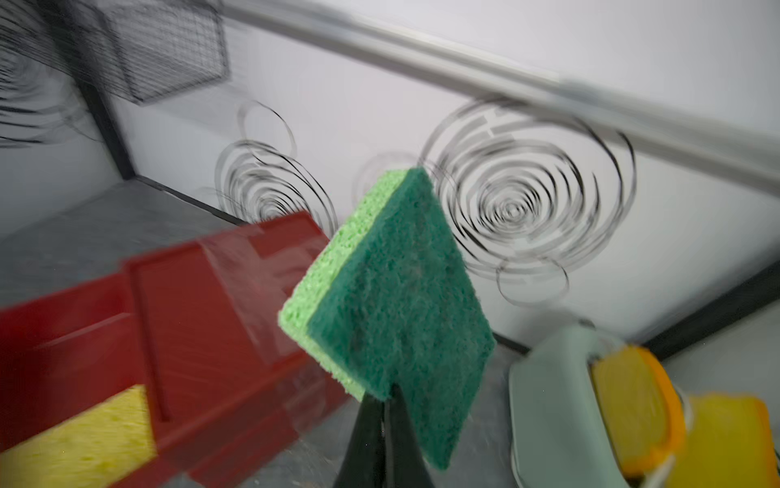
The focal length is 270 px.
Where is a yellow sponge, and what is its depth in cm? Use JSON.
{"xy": [640, 405], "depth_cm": 28.3}
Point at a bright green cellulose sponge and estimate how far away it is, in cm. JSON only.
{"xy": [367, 336], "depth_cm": 7.9}
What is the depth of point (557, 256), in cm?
47.4
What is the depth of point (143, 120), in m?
0.626
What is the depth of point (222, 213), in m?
0.688
